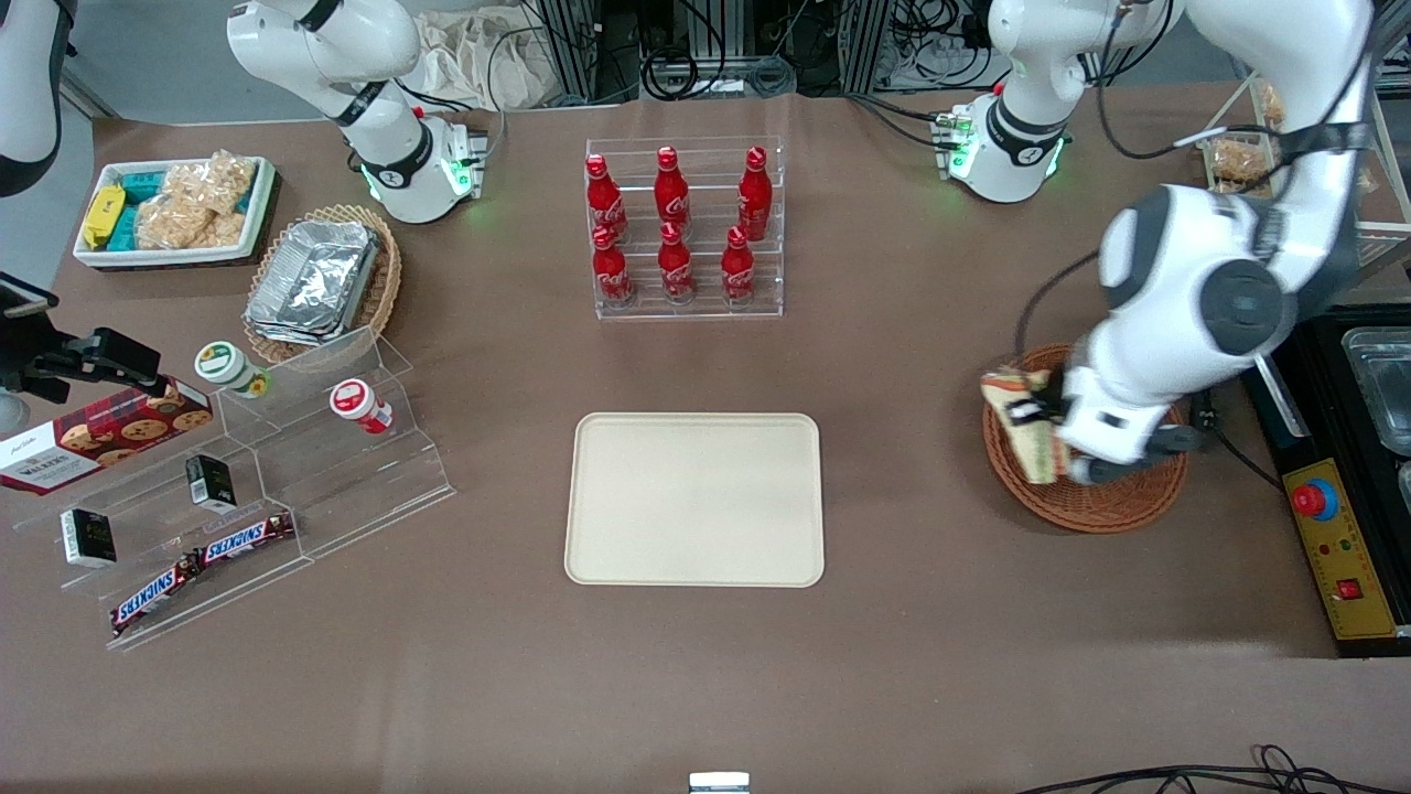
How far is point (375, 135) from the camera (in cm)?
111.9
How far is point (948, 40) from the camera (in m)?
2.220
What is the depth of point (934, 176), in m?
1.280
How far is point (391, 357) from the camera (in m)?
1.189
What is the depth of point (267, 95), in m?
2.449
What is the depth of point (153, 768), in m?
0.971
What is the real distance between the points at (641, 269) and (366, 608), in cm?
66.9
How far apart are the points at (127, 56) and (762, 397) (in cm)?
283.4
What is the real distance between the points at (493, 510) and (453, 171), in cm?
61.1
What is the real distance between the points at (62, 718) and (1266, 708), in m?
1.616
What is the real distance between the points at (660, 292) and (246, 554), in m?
0.736
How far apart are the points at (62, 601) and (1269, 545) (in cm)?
173.3
